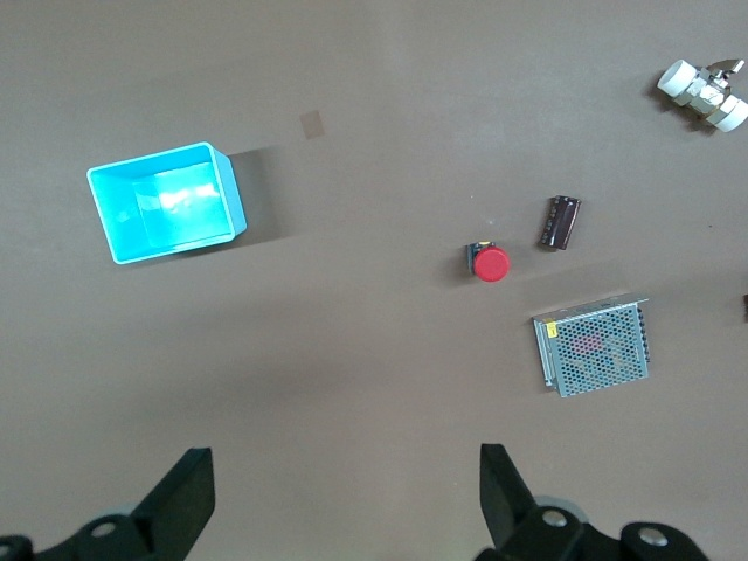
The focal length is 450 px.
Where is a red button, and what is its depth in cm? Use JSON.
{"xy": [492, 263], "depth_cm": 49.4}
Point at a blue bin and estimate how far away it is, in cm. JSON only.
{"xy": [170, 201], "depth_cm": 56.6}
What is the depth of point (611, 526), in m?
0.632
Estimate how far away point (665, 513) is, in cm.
62.6
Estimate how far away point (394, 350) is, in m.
0.594
